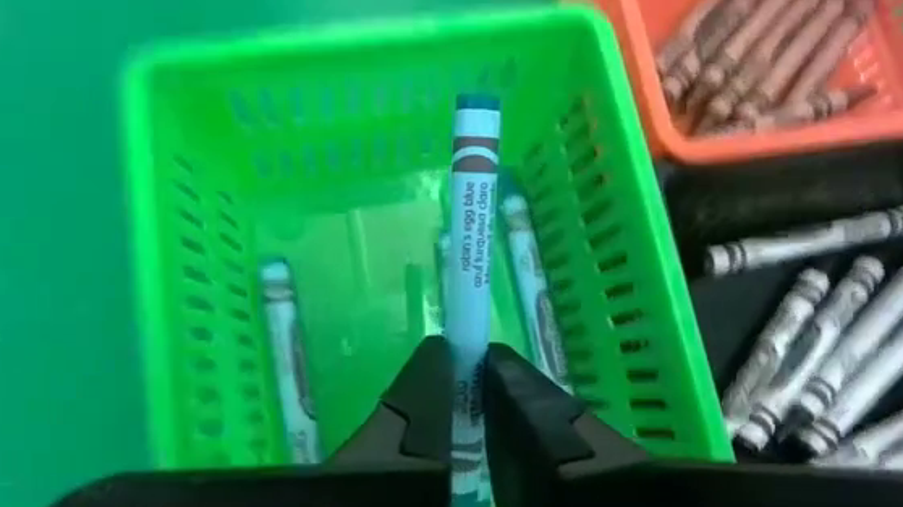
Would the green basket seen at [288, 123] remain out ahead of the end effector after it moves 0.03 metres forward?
Yes
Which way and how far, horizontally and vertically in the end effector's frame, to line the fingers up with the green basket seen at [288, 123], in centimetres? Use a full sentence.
Move the gripper 5.0 centimetres to the left and 4.3 centimetres up.
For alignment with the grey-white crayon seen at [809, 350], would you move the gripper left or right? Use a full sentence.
To reach the grey-white crayon seen at [809, 350], the hand has to go right.
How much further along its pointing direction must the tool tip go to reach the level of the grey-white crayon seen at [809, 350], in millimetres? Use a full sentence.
Ignoring sideways offset, the grey-white crayon seen at [809, 350] is ahead of the fingertips along the approach axis by 74 millimetres.
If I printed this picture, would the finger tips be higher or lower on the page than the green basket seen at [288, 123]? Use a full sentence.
In the picture, the finger tips appear lower than the green basket seen at [288, 123].
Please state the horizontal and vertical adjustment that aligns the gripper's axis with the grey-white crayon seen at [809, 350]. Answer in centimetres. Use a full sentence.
It's 13.3 centimetres to the right and 3.6 centimetres down in the gripper's frame.
